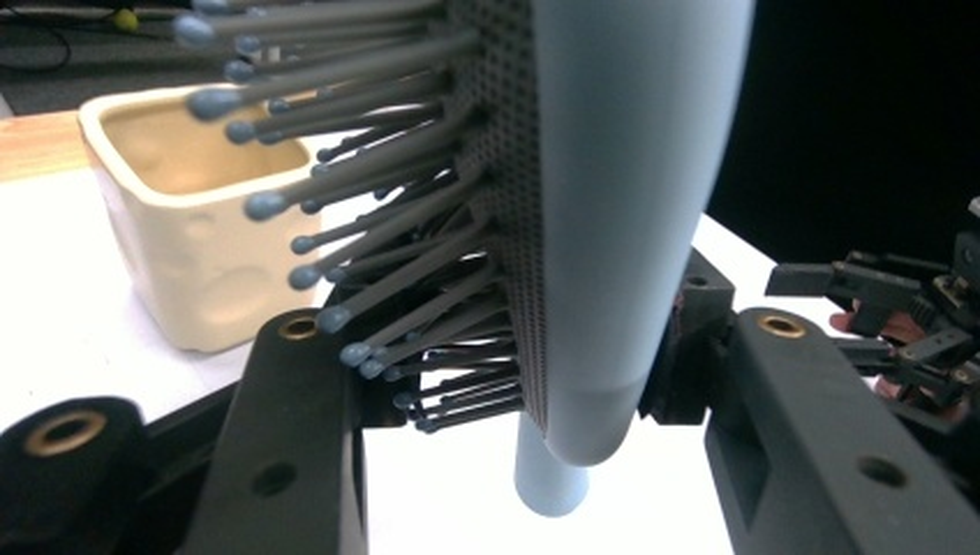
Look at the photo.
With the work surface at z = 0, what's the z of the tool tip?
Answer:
roughly 185mm
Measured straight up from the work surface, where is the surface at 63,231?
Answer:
roughly 0mm
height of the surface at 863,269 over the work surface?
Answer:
roughly 102mm
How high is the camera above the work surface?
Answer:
roughly 255mm
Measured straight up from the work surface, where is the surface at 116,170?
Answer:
roughly 108mm
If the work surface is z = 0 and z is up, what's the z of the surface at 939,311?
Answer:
roughly 112mm
